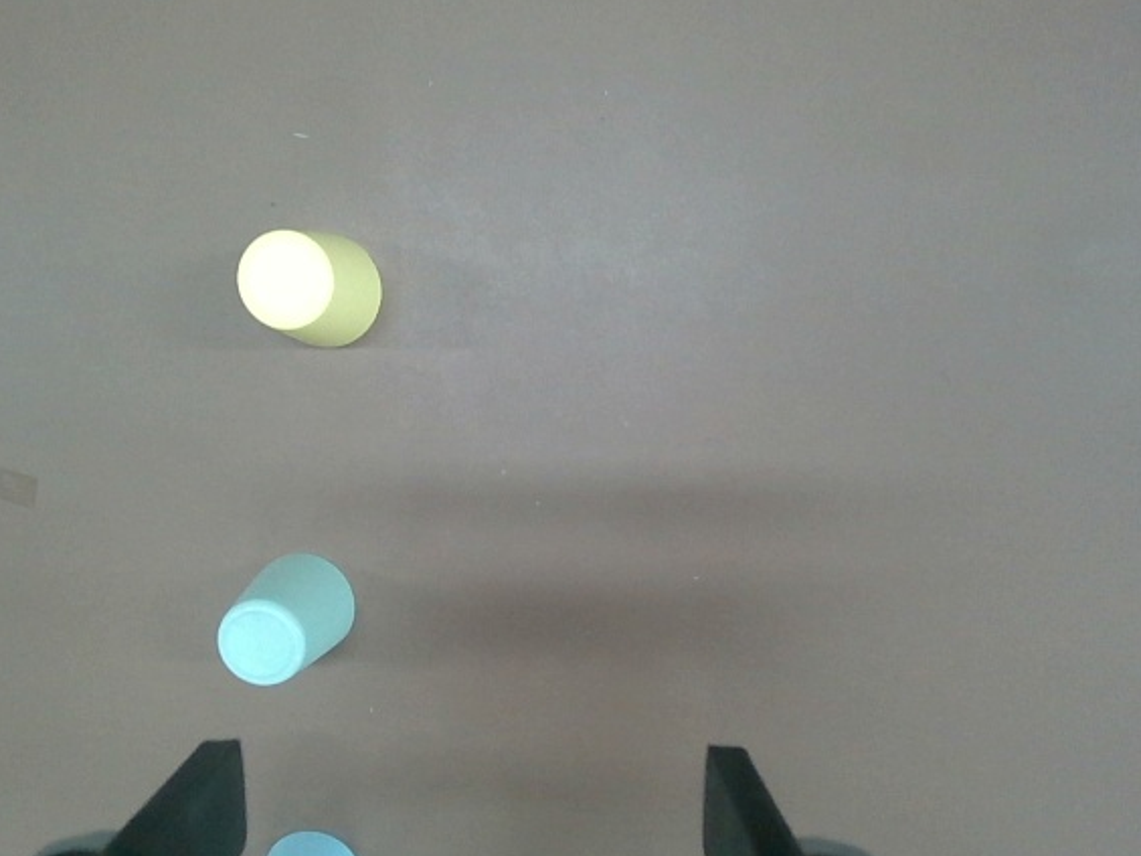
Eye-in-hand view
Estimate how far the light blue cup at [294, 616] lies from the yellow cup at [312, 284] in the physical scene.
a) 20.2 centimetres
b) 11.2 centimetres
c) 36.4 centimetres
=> a
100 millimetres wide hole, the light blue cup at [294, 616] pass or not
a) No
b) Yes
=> b
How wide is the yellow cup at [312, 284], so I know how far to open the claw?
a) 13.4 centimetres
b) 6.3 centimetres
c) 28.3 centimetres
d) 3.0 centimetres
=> b
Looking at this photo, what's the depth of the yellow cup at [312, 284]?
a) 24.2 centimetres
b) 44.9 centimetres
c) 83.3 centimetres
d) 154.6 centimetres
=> b
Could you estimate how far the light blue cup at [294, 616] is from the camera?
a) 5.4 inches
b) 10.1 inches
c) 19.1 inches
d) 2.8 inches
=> c
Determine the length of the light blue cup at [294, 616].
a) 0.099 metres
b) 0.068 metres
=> a
